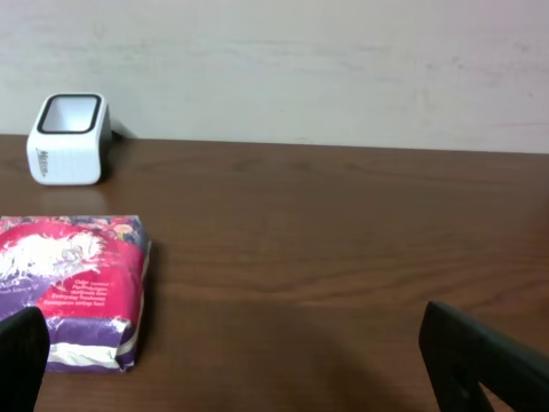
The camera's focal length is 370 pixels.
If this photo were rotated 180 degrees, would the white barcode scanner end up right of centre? Yes
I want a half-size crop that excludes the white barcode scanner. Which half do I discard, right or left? Left
